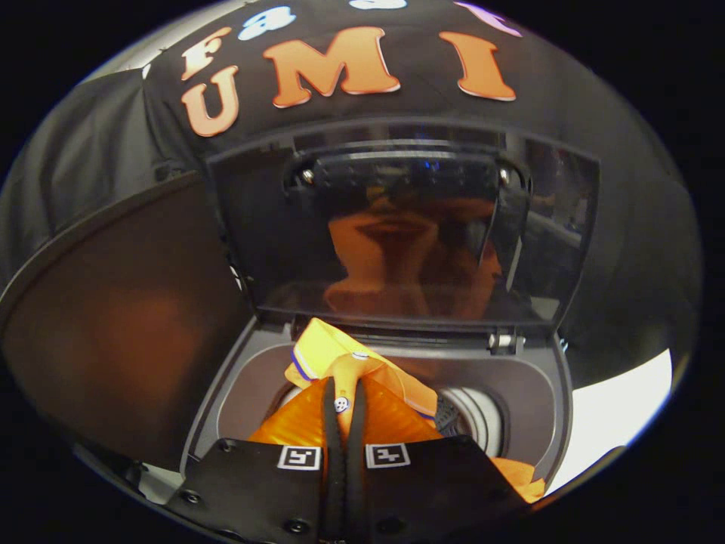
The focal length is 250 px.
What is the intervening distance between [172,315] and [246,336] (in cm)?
11.0

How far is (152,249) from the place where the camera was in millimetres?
163

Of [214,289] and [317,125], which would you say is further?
[317,125]

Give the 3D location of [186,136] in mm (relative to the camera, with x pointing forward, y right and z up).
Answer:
(703, -734, 691)

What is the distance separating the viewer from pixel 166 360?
0.166 m

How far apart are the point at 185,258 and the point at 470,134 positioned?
67.5 centimetres

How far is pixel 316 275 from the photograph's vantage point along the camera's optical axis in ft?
0.860

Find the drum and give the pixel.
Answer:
(477, 412)

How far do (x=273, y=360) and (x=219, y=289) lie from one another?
11.3 cm

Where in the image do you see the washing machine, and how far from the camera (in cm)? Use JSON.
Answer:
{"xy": [538, 392], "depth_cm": 17.2}

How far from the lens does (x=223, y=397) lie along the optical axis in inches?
8.30

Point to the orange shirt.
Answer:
(375, 378)

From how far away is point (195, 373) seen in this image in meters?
0.198

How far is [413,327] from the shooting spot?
0.262 meters

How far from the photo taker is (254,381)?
0.784ft

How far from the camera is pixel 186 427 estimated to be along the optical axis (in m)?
0.157

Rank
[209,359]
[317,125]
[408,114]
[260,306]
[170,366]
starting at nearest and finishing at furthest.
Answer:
[170,366] < [209,359] < [260,306] < [408,114] < [317,125]

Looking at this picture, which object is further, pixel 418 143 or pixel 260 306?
pixel 260 306

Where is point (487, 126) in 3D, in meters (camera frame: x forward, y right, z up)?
(0.474, 0.333, 0.435)

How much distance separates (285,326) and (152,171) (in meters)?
1.152

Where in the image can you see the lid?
[407, 236]
